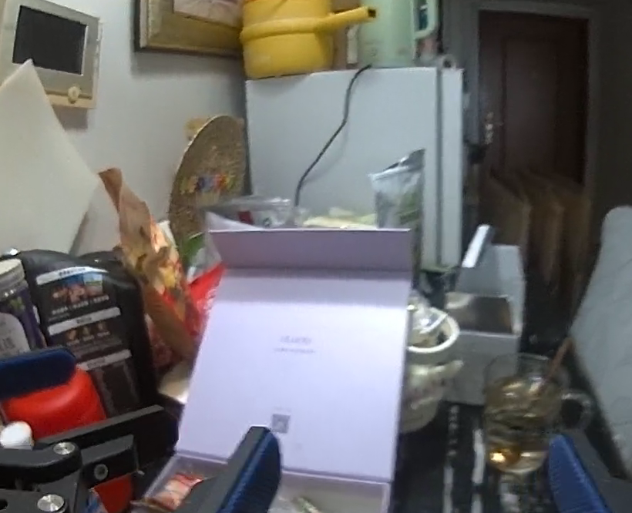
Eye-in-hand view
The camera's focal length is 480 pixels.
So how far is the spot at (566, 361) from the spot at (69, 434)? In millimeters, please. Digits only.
682

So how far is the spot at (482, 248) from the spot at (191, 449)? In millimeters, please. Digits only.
419

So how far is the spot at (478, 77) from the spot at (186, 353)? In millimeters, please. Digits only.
3609

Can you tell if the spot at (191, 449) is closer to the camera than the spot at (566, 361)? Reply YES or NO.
YES

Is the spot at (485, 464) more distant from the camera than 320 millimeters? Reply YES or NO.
YES

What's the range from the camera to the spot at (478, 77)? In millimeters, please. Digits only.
3480

